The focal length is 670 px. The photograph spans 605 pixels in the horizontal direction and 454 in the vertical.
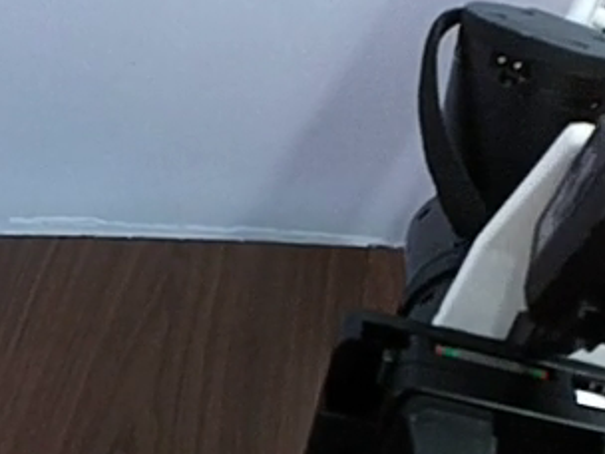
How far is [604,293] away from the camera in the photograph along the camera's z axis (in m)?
0.115

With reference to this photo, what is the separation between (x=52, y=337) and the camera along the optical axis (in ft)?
1.741

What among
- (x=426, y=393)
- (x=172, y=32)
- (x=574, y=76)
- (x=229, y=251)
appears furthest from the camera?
(x=229, y=251)

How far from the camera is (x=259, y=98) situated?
0.628 metres

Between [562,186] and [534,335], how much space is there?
4.8 cm

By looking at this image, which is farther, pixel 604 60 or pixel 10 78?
pixel 10 78

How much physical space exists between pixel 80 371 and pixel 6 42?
330mm

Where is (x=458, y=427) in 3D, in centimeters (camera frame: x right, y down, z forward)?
(3.4, 4.2, 13.7)

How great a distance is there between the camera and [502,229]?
146mm

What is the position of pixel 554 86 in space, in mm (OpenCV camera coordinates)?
(72, -42, 183)

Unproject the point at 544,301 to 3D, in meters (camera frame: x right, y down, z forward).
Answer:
(0.046, 0.013, 0.123)

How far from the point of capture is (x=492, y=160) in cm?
19.9

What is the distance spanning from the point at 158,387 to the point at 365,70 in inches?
13.23

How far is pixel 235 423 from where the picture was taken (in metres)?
0.469

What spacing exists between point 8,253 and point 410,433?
22.81 inches

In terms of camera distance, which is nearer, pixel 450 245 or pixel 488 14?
pixel 488 14

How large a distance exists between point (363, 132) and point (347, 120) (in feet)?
0.066

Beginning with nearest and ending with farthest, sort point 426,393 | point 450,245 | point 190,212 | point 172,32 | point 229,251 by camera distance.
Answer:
1. point 426,393
2. point 450,245
3. point 172,32
4. point 229,251
5. point 190,212

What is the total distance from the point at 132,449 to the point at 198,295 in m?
0.172

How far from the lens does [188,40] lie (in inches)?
23.47

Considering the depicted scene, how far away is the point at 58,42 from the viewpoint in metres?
0.595

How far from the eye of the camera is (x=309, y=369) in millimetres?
517

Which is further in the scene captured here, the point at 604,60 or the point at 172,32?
the point at 172,32
